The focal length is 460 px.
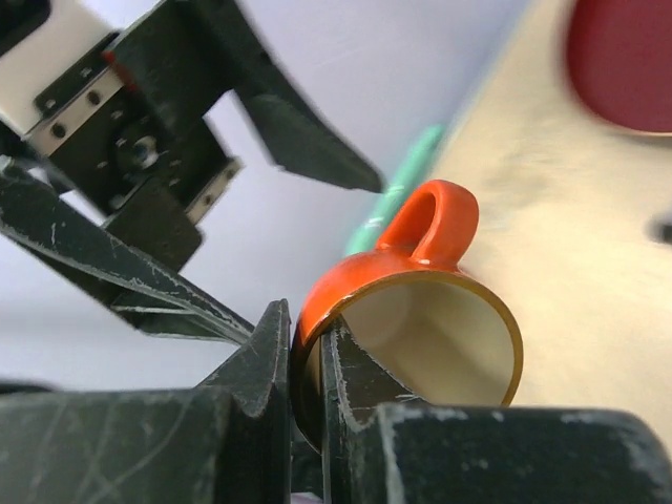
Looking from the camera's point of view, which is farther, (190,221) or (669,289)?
(669,289)

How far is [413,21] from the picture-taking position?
61.1 centimetres

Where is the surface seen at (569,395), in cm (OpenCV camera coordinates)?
(18.7, 11.5, 37.1)

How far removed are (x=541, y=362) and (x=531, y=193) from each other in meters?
0.163

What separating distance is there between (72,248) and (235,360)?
0.111m

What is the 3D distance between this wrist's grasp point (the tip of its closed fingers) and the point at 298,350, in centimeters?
4.7

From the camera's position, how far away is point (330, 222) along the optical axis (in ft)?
2.312

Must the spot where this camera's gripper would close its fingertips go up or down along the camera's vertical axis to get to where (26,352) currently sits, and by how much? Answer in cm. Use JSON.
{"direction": "down", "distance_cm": 11.7}

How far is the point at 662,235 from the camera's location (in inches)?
13.70

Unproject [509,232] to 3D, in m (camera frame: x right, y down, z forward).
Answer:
(0.172, -0.019, 0.463)

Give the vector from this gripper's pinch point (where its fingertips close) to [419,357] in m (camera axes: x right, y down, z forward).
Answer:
(0.037, 0.006, 0.002)

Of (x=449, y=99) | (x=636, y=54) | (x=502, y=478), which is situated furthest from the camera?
(x=449, y=99)

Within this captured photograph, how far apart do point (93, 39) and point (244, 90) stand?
0.214ft

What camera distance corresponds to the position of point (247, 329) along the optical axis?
0.182m

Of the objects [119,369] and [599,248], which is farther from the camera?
[119,369]

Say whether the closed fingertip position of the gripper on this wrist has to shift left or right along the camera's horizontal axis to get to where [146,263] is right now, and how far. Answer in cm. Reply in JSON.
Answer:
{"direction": "left", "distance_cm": 6.5}

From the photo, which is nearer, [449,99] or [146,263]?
[146,263]

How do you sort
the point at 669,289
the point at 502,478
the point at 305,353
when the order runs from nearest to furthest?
the point at 502,478 < the point at 305,353 < the point at 669,289

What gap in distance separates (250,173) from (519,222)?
350 millimetres

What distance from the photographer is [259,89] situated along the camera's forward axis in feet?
0.682

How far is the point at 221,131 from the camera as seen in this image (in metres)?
0.583

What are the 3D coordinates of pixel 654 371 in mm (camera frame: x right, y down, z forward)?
(223, 84, 328)

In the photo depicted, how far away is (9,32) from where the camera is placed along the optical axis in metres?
0.160

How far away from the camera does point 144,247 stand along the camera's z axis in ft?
0.700

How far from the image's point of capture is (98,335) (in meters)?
0.658

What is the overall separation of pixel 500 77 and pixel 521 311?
0.277 meters

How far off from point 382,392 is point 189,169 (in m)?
0.181
